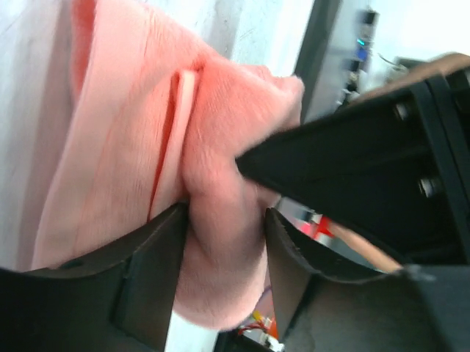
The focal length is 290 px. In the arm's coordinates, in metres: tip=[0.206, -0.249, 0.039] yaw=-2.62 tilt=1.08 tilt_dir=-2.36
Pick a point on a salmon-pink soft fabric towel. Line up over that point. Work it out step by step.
Salmon-pink soft fabric towel: at (167, 113)
Going straight down, the gripper lands at: (223, 212)
Error right in the image ≈ -0.008 m
Error up in the image ≈ 0.053 m
Image right, in the arm's axes = (cos(yaw), sin(yaw)) = (cos(-2.62), sin(-2.62)) = (-0.867, -0.498)
Image up, in the arm's axes = (-sin(yaw), cos(yaw)) = (0.498, -0.867)
Move = error right × image right + error up × image up = -0.008 × (-0.867, -0.498) + 0.053 × (0.498, -0.867) = (0.033, -0.042) m
Goal = tip + move = (0.206, -0.249) + (0.033, -0.042) = (0.239, -0.291) m
Distance to move = √(0.033² + (-0.042)²) = 0.053 m
Lined up before the move (within 0.02 m)? 0.053 ≥ 0.02, so no
